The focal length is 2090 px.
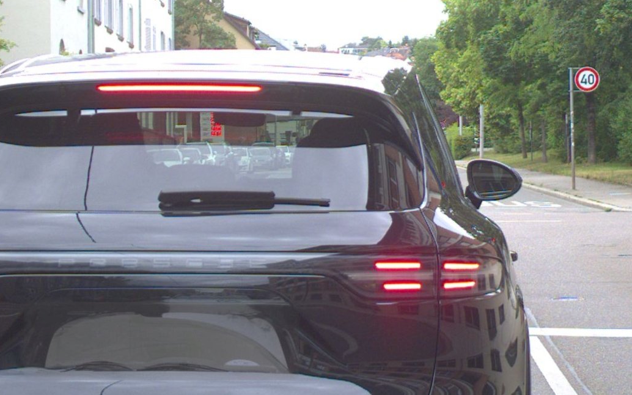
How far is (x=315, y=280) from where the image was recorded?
5.37 meters

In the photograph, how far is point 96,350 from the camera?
5.33 metres

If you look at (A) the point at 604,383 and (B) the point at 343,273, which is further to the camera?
(A) the point at 604,383

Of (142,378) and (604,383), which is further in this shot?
(604,383)

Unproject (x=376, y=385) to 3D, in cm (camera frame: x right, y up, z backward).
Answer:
(16, -48, -546)

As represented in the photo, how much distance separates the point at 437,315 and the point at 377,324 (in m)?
0.17

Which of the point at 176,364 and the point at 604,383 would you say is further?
the point at 604,383

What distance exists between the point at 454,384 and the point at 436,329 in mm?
151

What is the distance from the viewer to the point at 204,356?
542 centimetres

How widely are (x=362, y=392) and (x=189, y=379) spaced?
0.46 m

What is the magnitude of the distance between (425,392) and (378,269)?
331mm

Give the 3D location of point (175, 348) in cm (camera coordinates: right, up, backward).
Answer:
(-36, -38, -533)

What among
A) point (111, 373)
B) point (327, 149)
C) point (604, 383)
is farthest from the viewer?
point (604, 383)

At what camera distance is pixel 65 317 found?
5427mm

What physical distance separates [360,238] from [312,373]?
1.20 ft

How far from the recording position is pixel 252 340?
5337 mm

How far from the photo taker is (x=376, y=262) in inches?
215

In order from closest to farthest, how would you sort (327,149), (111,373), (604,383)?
(111,373) < (327,149) < (604,383)

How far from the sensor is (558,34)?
202 ft

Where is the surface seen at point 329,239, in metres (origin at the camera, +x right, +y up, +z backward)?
(0.04, -0.11, -5.44)

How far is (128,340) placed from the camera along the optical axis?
538cm

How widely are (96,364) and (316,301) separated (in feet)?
1.92

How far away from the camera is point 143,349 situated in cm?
532
